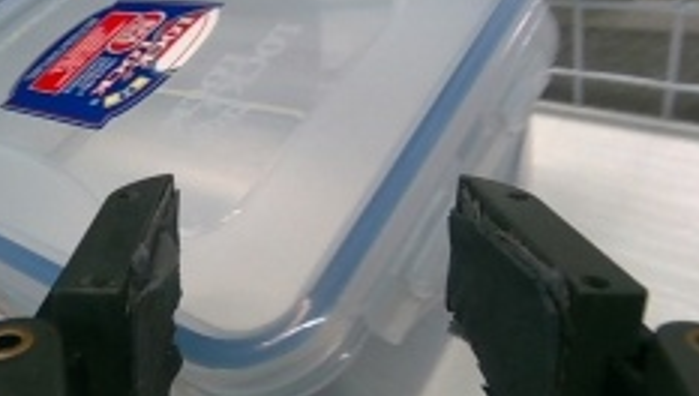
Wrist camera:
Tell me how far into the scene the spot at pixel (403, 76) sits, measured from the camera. 5.5 inches
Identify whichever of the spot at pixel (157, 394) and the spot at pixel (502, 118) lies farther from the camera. the spot at pixel (502, 118)
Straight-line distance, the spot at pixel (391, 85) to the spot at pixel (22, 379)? 3.9 inches
